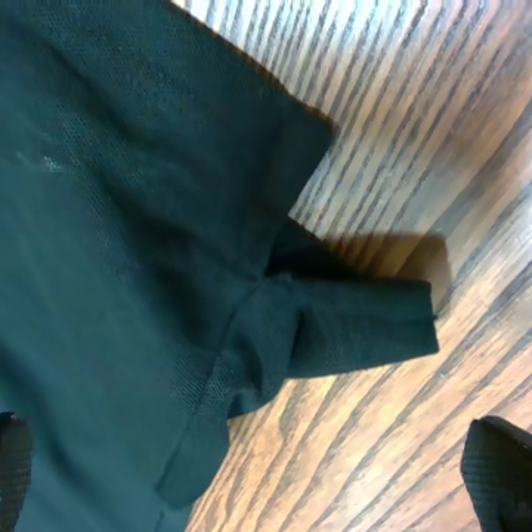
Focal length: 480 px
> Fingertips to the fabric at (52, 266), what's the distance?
around 10.2 centimetres
